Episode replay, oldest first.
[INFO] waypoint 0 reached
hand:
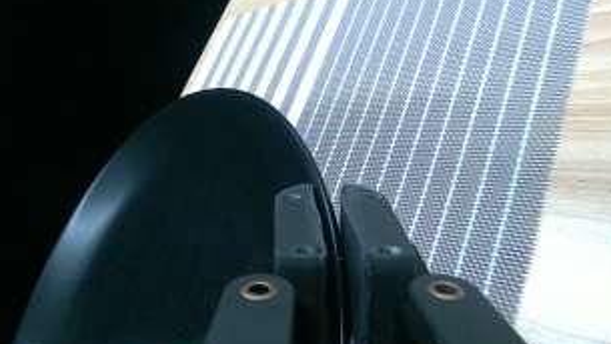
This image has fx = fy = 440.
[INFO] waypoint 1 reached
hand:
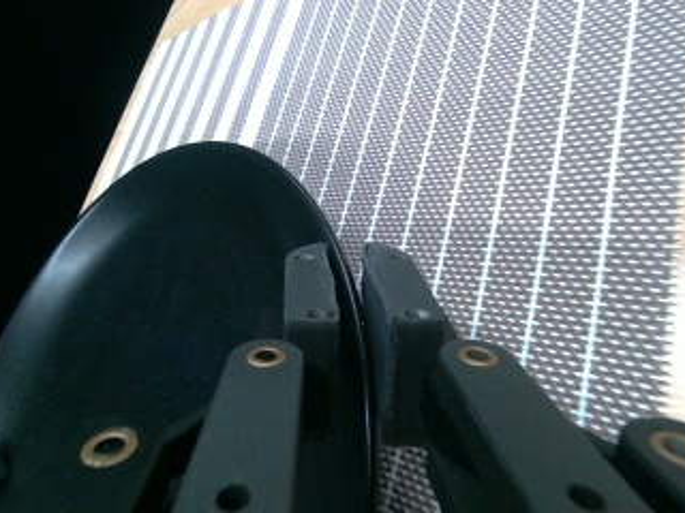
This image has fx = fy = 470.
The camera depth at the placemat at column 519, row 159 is 128 mm.
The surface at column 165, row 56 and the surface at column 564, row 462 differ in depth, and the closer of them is the surface at column 564, row 462.
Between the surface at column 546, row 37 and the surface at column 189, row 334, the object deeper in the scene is the surface at column 189, row 334.
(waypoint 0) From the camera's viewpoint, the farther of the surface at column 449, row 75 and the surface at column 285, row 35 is the surface at column 285, row 35.
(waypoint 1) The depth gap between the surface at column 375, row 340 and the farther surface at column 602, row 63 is 40 mm.
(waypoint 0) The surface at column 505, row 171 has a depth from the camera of 190 mm.
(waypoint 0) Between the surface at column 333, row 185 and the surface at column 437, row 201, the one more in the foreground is the surface at column 437, row 201.
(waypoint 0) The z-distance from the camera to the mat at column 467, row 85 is 223 mm.
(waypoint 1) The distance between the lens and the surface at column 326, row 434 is 79 mm.
